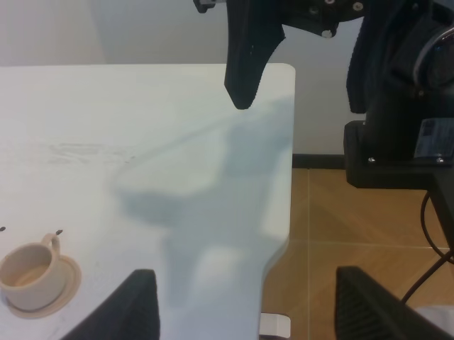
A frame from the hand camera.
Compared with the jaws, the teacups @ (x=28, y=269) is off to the left.
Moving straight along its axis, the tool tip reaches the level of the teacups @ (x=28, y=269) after 22.7 centimetres.
